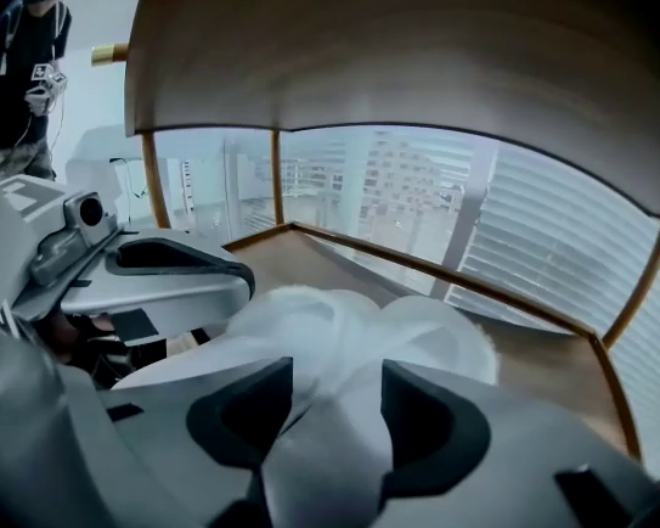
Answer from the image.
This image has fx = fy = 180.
[request] More than 0.093 meters between the camera and pixel x=229, y=377?
[reply] No.
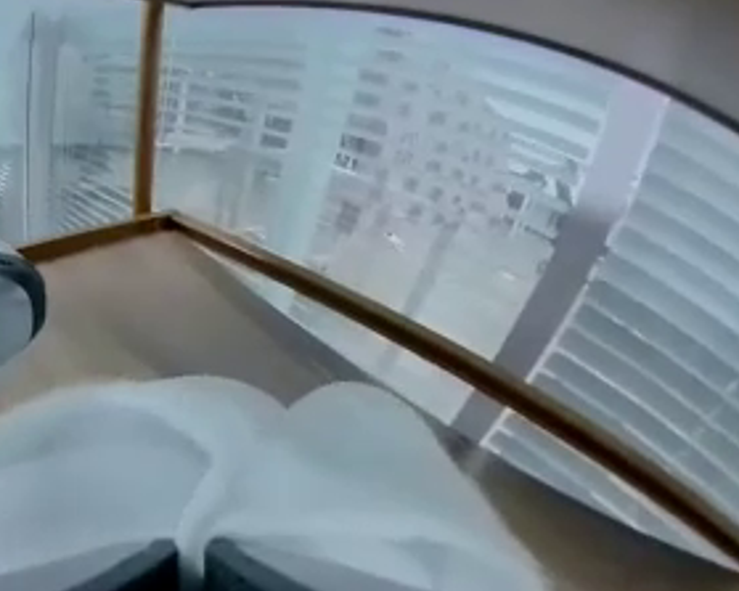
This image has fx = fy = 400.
[request] More than 0.8 meters between the camera and pixel x=380, y=311?
[reply] No.
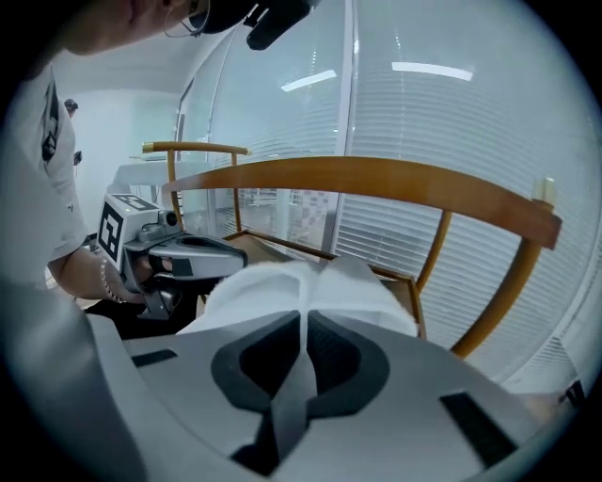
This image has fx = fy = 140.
[request] More than 0.7 meters between the camera and pixel x=344, y=241?
[reply] No.
